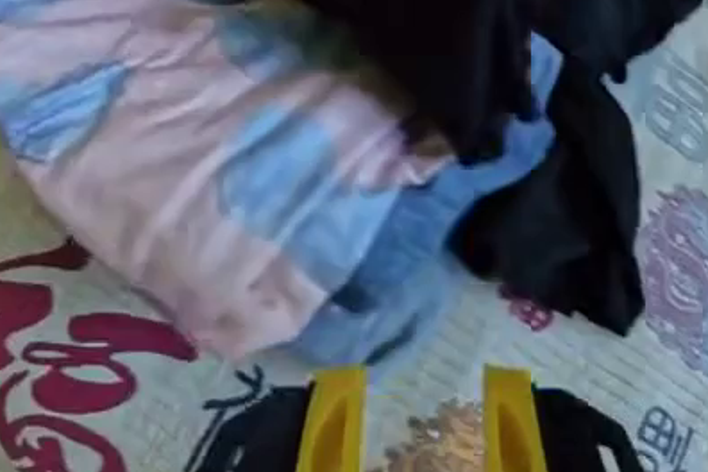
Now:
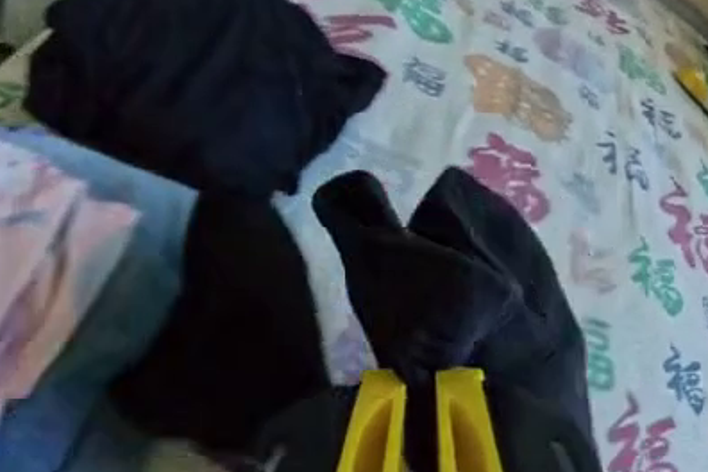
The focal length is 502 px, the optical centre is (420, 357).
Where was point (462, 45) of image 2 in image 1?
out of view
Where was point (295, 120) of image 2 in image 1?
[628, 14]
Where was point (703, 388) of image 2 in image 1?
out of view
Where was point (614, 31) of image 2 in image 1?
out of view
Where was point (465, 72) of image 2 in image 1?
out of view
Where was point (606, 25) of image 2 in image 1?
out of view
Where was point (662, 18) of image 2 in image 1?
out of view
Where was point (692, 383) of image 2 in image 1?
out of view
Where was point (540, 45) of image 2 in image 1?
out of view
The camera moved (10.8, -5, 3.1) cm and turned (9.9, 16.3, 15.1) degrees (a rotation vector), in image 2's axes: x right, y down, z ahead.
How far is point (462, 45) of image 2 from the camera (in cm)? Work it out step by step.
Same point in image 1: out of view, so can't triangulate
Depth by eye ≈ 66.7 cm
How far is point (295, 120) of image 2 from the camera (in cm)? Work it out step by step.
Same point in image 1: (628, 14)
Lens distortion: too large to triangulate
Depth by eye ≈ 40.7 cm
